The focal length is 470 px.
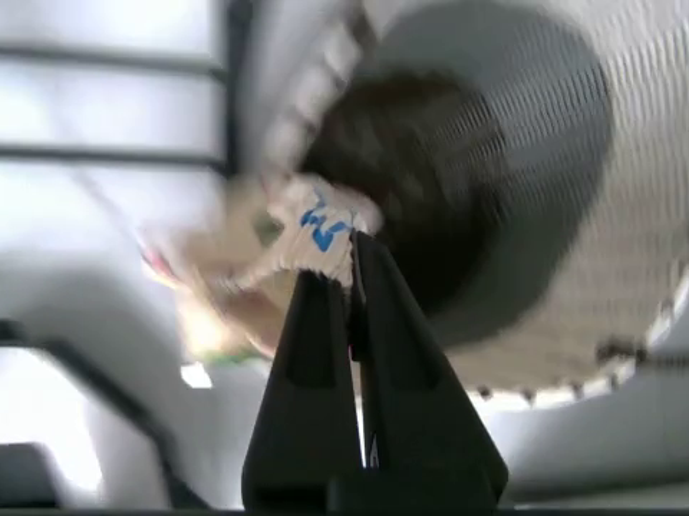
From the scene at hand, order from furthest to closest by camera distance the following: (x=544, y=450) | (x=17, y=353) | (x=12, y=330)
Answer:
(x=544, y=450) → (x=12, y=330) → (x=17, y=353)

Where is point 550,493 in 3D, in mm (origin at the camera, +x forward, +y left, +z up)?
(863, -369, -426)

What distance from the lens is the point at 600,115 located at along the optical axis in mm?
567

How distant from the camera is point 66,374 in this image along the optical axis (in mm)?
421

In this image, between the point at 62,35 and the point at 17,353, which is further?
the point at 62,35

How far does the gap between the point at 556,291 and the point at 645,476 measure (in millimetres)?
680

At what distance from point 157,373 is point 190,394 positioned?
0.060 metres

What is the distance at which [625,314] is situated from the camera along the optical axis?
0.396 m

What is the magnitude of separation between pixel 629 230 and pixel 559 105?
212 mm

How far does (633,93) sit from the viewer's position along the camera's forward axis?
53.3 centimetres

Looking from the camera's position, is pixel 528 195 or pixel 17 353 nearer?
pixel 17 353

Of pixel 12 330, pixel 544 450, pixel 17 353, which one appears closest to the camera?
pixel 17 353

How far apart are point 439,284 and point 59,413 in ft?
1.716

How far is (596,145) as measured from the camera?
56.9 centimetres

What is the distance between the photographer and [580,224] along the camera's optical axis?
53.9cm

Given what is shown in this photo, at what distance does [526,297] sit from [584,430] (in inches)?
20.45

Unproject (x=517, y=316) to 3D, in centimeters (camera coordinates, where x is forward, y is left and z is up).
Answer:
(50.5, -18.0, -6.1)

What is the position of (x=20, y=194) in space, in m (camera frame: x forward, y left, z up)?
(0.615, 0.459, 0.091)

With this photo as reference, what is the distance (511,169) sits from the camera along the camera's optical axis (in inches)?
26.96

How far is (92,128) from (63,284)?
0.760 feet

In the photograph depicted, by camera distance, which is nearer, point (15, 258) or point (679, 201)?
point (679, 201)

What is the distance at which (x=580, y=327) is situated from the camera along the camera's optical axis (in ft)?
1.378

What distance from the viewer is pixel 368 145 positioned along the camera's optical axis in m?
0.735
